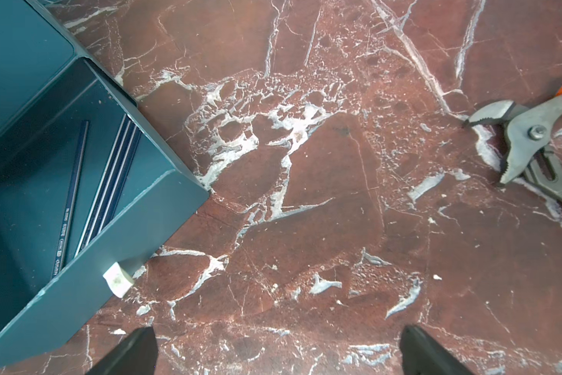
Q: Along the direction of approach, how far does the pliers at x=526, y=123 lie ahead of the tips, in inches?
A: approximately 5.5 in
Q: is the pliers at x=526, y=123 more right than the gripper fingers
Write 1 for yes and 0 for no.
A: 1
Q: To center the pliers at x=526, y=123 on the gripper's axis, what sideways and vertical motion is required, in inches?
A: 7.6 in to the right / 1.7 in up
